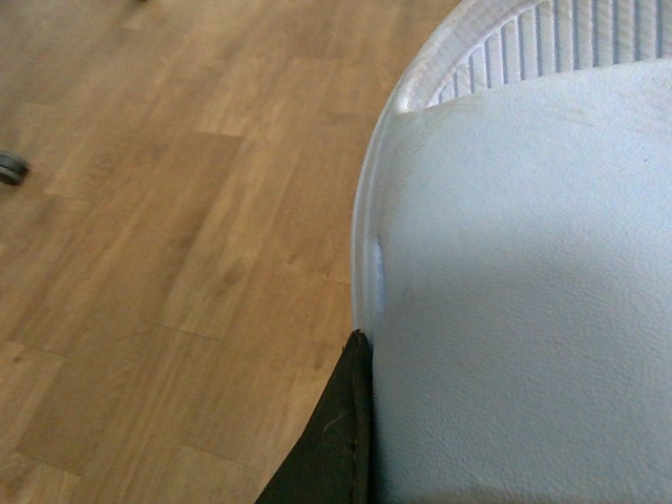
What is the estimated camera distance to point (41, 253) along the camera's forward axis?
2.156 ft

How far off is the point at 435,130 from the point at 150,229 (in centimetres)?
62.3

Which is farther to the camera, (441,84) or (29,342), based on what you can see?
(29,342)

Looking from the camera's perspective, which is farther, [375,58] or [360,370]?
[375,58]

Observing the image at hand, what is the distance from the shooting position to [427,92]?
0.342 ft

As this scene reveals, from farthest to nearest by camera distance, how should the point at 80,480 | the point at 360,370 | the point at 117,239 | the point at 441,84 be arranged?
the point at 117,239, the point at 80,480, the point at 441,84, the point at 360,370

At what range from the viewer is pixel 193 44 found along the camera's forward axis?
85.0 cm

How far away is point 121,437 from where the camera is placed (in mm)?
490

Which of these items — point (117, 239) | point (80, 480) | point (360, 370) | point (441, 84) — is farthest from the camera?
point (117, 239)

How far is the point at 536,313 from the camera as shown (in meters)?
0.068

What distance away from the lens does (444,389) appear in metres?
0.070

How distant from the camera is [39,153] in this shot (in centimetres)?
78.5

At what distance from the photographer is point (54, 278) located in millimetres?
628

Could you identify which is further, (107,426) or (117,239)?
(117,239)

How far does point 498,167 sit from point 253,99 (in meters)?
0.721

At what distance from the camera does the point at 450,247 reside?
0.076m

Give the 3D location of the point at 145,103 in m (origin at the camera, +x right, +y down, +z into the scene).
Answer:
(-0.361, -0.293, 0.790)

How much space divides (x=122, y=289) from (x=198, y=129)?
300mm

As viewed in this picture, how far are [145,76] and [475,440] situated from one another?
37.53 inches

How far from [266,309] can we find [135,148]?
0.420 meters

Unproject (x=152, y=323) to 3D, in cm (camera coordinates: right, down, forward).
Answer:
(-24.5, 8.8, 55.8)

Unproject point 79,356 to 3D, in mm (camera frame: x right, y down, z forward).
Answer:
(-341, 131, 552)

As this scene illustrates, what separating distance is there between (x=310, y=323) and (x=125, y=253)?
317 mm
